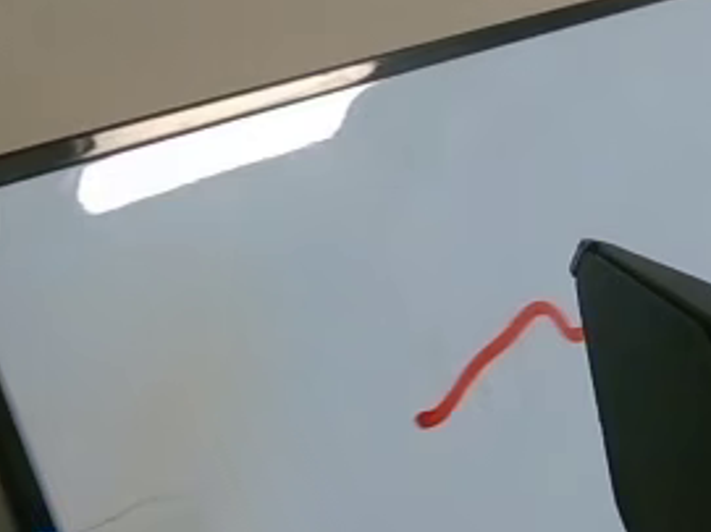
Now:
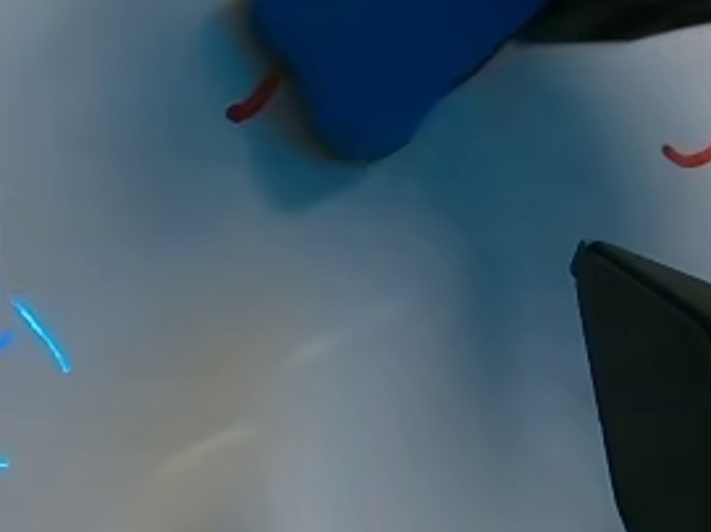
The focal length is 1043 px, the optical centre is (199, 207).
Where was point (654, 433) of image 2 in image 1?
on the gripper
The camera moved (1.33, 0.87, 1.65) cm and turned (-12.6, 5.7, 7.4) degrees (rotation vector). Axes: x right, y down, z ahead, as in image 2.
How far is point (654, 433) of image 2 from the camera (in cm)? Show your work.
Match in image 1: it moves with the camera, so can't triangulate
Estimated depth: about 10.4 cm
